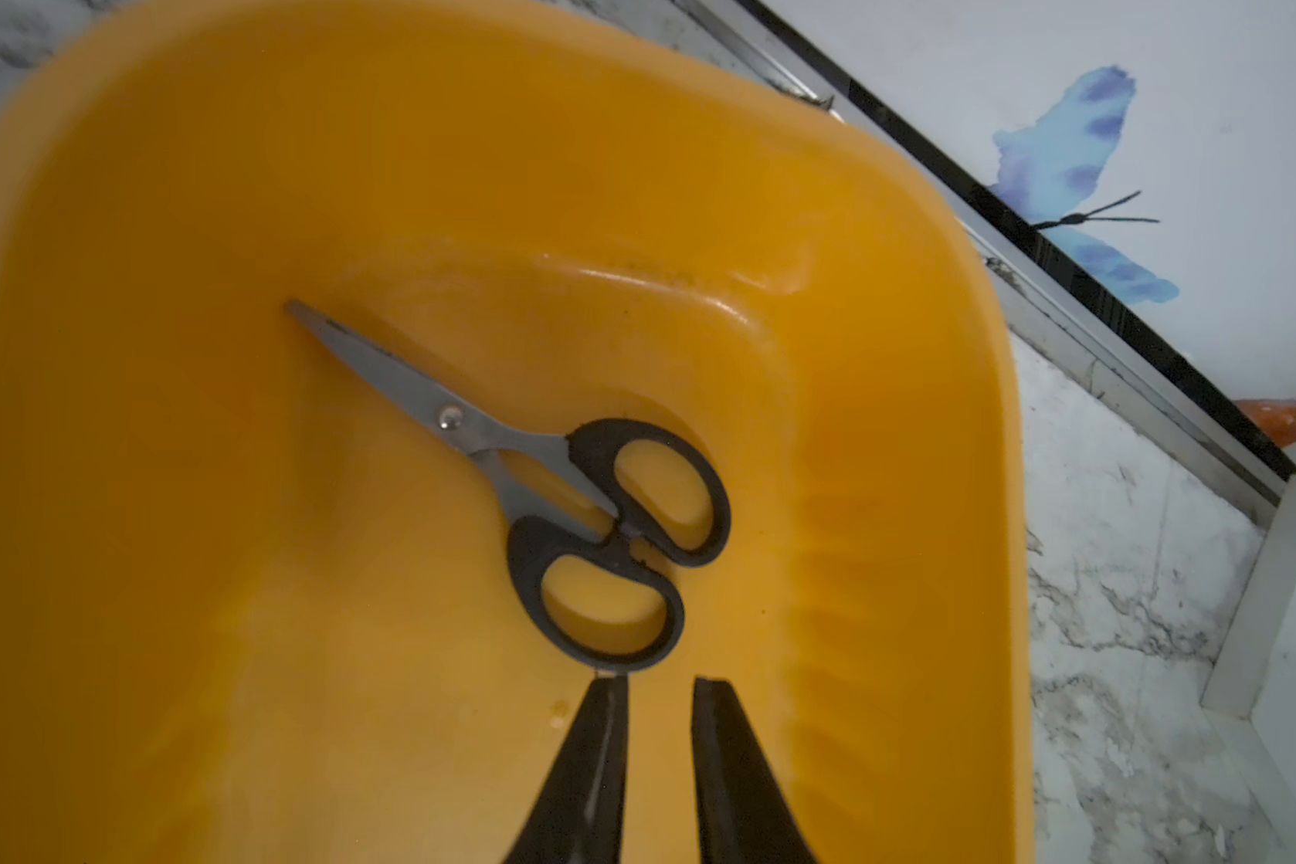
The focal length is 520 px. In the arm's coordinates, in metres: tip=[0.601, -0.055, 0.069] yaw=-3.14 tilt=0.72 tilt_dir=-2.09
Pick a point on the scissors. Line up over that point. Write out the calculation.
Scissors: at (551, 533)
Going straight down, the gripper lands at: (586, 637)
Offset right in the image ≈ -0.011 m
Offset up in the image ≈ 0.026 m
Image right, in the arm's axes = (cos(yaw), sin(yaw)) = (cos(-3.14), sin(-3.14)) = (-1.000, -0.002)
Image up, in the arm's axes = (-sin(yaw), cos(yaw)) = (0.002, -1.000)
Move = offset right * image right + offset up * image up = -0.011 * (-1.000, -0.002) + 0.026 * (0.002, -1.000) = (0.011, -0.026) m
New position = tip + move = (0.601, -0.055) + (0.011, -0.026) = (0.612, -0.081) m
Distance to move = sqrt(0.011^2 + (-0.026)^2) = 0.028 m
Lined up to begin with (within 0.02 m)? 0.028 >= 0.02, so no
